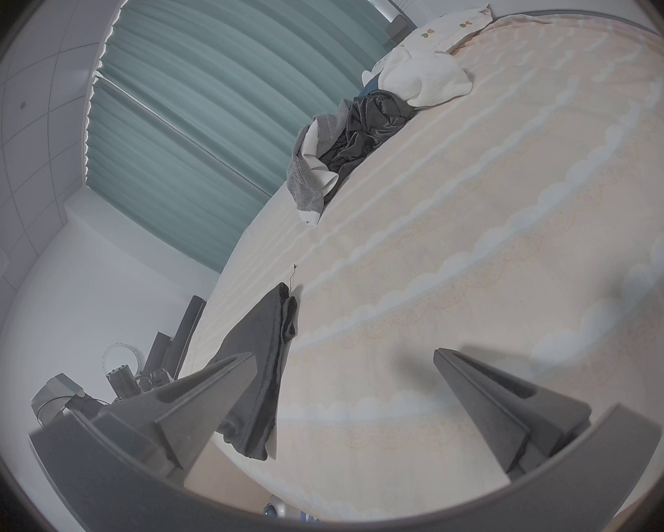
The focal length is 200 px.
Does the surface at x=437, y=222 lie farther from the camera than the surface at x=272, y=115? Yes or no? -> No.
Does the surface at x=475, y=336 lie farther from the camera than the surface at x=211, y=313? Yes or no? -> No.
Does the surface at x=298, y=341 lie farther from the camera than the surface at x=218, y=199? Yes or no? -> No.
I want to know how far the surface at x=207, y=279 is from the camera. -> Maybe 251.6 cm.
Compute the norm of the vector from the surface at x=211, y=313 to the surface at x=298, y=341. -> 87.4 cm
